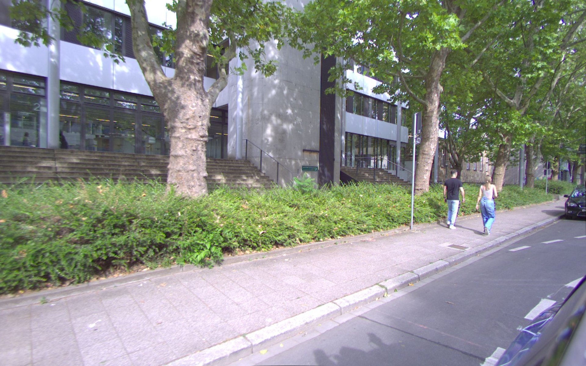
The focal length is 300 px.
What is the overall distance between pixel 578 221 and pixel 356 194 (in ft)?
32.9

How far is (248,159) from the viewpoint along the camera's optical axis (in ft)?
50.9

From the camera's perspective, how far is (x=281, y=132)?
52.1ft

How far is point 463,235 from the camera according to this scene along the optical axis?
789 cm

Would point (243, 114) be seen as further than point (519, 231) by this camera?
Yes

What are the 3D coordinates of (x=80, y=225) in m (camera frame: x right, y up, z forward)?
(-2.48, -0.53, 3.61)

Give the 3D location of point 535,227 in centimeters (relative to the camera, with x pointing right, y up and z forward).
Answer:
(822, -153, 1011)

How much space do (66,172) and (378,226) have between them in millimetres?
9295

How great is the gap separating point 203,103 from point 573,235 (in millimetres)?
10735

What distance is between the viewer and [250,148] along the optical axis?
51.9 ft

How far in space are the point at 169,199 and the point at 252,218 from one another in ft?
5.03

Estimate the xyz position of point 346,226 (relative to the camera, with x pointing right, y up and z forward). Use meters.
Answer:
(1.32, -1.04, 6.97)

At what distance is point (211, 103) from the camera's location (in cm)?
554

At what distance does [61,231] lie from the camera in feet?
12.0

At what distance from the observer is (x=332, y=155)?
1848 centimetres

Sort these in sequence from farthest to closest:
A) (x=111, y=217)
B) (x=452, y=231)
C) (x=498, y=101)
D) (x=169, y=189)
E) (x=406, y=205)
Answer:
(x=498, y=101) → (x=406, y=205) → (x=452, y=231) → (x=169, y=189) → (x=111, y=217)

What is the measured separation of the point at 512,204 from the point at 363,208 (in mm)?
11788

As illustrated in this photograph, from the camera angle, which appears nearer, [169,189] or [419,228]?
[169,189]

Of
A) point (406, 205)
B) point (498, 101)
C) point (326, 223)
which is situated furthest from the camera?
point (498, 101)

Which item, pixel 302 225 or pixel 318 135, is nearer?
pixel 302 225

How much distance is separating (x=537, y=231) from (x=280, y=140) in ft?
36.0

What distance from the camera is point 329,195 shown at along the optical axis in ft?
29.1

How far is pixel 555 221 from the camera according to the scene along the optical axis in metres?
12.0
